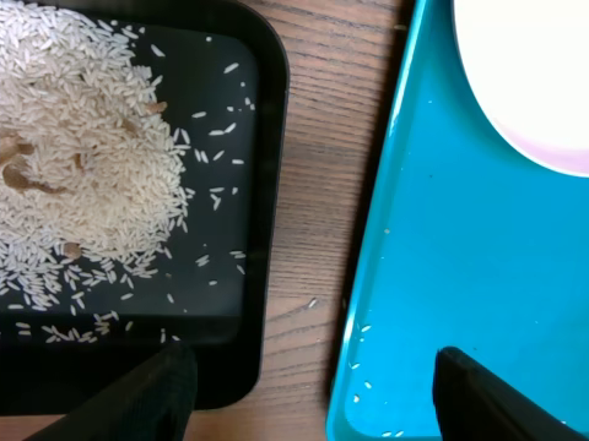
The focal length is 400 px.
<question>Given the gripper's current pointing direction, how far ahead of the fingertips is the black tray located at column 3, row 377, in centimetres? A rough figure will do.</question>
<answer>7 centimetres.</answer>
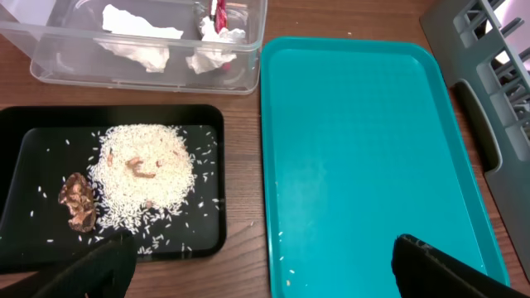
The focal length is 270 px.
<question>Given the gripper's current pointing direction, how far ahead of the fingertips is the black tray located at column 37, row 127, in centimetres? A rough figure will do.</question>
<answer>25 centimetres.</answer>
